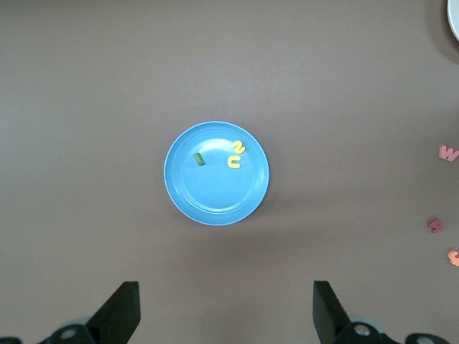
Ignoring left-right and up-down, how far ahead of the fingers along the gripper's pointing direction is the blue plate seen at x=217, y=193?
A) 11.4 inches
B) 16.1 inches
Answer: B
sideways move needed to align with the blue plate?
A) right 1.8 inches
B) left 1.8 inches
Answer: B
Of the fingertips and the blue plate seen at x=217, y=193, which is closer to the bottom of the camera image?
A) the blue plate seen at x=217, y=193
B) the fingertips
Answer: B
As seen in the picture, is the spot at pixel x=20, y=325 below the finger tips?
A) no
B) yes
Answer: B
